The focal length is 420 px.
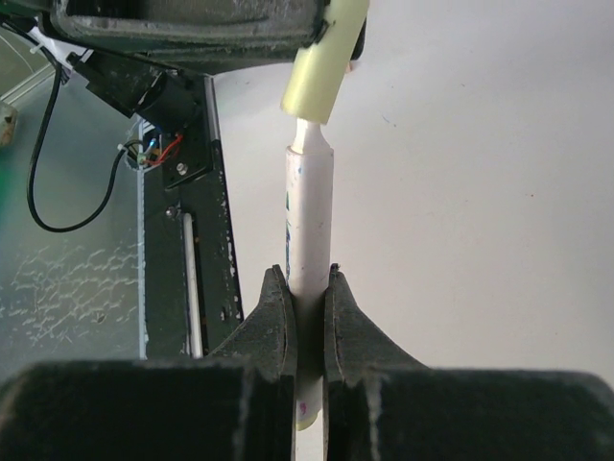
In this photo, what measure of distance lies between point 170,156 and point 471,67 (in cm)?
36.1

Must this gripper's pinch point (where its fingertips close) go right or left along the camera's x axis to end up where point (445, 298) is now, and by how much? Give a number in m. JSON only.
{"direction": "right", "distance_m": 0.108}

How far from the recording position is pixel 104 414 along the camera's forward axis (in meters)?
0.03

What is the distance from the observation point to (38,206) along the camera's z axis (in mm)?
635

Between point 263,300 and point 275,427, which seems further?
point 263,300

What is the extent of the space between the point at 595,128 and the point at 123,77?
1.448 feet

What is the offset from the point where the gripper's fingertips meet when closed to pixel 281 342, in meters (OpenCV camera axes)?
(-0.007, 0.006, -0.066)

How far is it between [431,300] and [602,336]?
11.7cm

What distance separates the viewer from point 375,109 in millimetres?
419

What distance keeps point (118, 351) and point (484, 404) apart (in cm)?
49.4

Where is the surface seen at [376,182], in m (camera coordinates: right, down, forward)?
(0.066, -0.045, 0.390)

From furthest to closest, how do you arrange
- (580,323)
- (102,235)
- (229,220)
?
(102,235), (229,220), (580,323)

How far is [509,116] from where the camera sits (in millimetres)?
352

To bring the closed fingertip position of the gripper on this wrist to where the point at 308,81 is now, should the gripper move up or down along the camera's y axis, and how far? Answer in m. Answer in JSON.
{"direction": "up", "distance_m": 0.051}

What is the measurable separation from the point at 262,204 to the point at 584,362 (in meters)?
0.31

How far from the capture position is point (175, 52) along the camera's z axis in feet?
0.38

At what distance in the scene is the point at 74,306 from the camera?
51.7 cm

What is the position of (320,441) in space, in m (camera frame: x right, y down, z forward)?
(0.002, 0.032, 0.062)

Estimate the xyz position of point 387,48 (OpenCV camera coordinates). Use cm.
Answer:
(8.6, -19.5, 44.0)

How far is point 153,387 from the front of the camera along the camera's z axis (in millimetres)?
34

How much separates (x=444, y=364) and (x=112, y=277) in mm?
393

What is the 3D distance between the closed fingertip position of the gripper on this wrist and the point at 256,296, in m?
0.27

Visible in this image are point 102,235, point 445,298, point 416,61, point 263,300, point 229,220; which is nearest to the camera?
point 263,300

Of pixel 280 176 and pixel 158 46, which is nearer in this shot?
pixel 158 46

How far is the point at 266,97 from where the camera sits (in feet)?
1.63

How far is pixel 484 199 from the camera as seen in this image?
13.32 inches

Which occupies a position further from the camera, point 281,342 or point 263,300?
point 263,300
